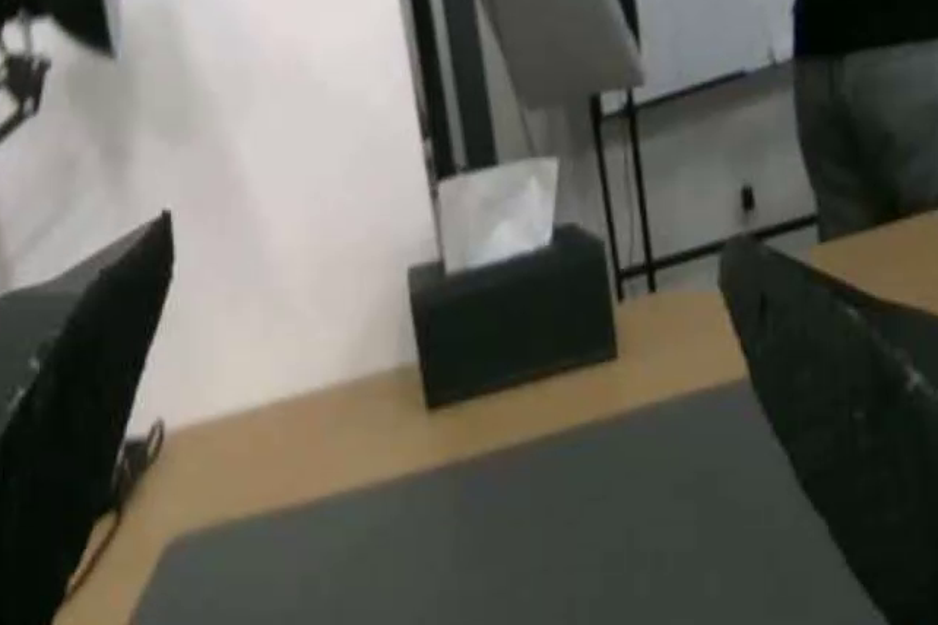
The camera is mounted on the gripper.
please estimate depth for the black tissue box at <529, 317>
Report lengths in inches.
Roughly 27.8 in from the viewpoint.

